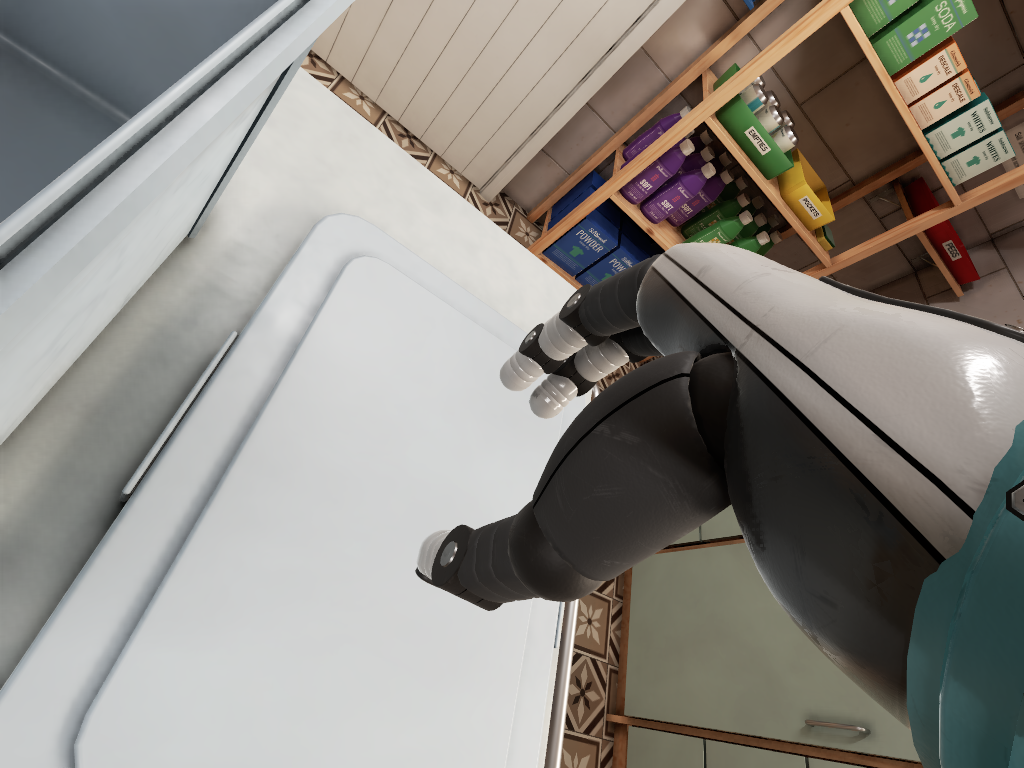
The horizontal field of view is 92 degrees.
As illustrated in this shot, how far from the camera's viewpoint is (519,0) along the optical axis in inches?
58.29

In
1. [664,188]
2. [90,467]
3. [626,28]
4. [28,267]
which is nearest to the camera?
[28,267]

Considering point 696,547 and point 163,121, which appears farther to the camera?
point 696,547

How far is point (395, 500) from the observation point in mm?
359

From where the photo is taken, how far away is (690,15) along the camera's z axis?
151.6 centimetres

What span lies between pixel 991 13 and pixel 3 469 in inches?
87.66

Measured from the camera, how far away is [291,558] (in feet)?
0.997

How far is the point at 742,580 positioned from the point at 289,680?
1396mm

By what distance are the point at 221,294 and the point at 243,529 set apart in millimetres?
176

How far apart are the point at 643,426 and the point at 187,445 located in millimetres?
303

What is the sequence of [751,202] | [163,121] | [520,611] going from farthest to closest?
[751,202]
[520,611]
[163,121]

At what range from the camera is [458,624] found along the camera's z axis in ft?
1.169

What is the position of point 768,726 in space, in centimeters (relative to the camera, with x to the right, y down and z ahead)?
(60.1, 80.3, 116.6)

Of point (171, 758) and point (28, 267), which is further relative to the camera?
point (171, 758)

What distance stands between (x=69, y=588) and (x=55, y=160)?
0.891 ft

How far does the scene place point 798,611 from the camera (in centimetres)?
6.3

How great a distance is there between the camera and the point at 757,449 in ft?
0.221

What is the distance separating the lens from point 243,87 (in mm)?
166

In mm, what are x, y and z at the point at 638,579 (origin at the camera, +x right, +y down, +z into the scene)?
(421, 651, 1656)

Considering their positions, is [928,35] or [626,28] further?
[626,28]

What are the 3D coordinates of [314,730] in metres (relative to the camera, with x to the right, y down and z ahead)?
(-0.111, 0.195, 0.281)

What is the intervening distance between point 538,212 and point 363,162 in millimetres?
1741

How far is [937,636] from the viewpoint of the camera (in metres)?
0.047
